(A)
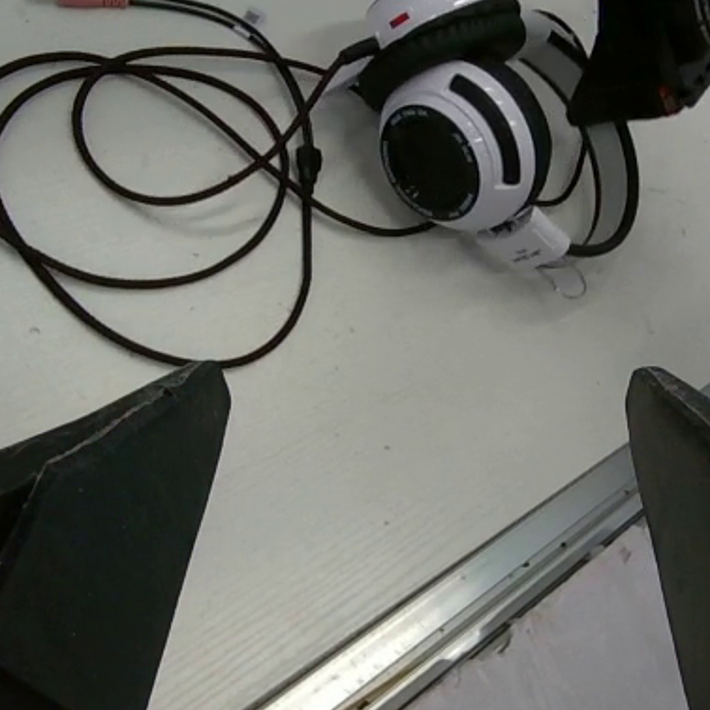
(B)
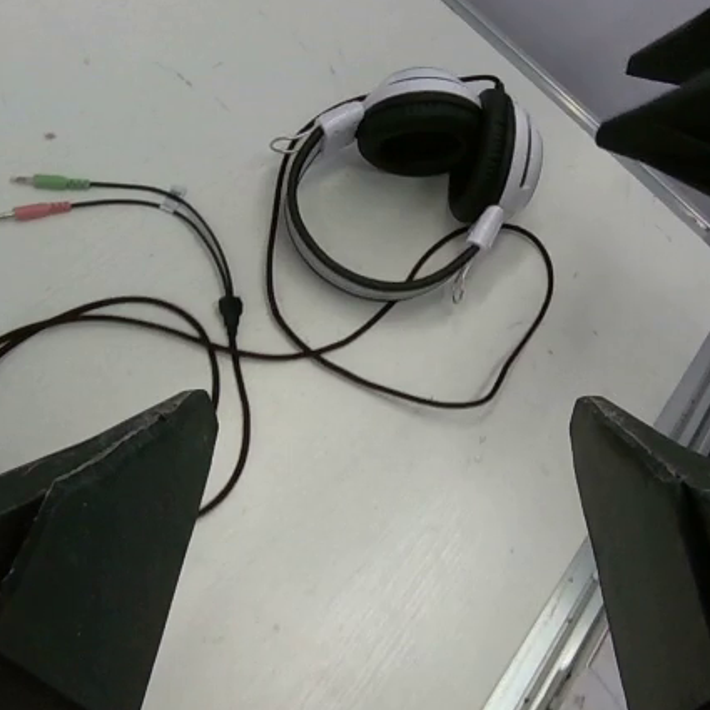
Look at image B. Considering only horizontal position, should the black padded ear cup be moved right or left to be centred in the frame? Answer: Left.
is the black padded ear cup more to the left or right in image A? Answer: Right.
